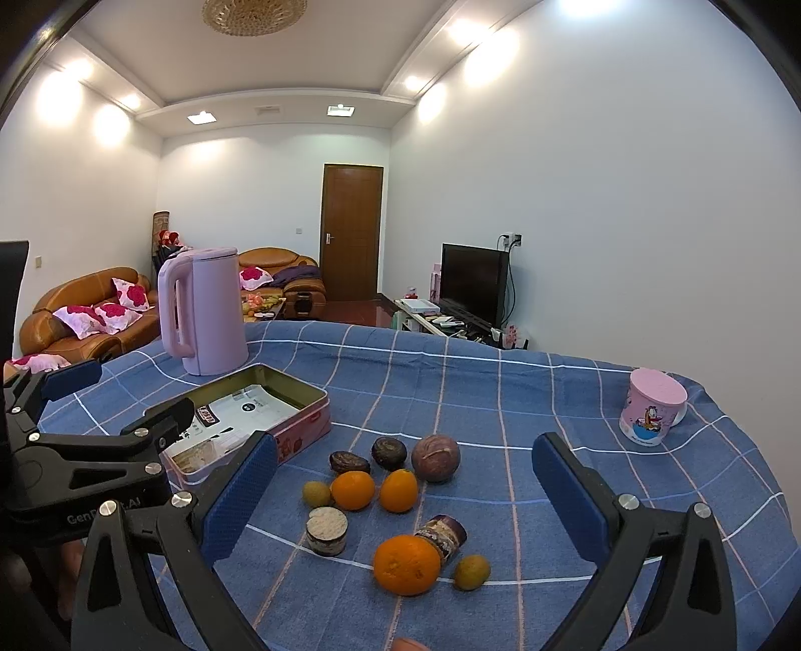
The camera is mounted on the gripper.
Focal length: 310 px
Looking at the picture, what's the actual width of the purple-brown fruit at x=435, y=457?
4.7 centimeters.
Which one is deeper in the image, the purple-brown fruit at x=435, y=457 or the pink kettle?
The pink kettle.
what is distance of the dark brown round fruit at x=388, y=450 to the camera
30.6 centimeters.
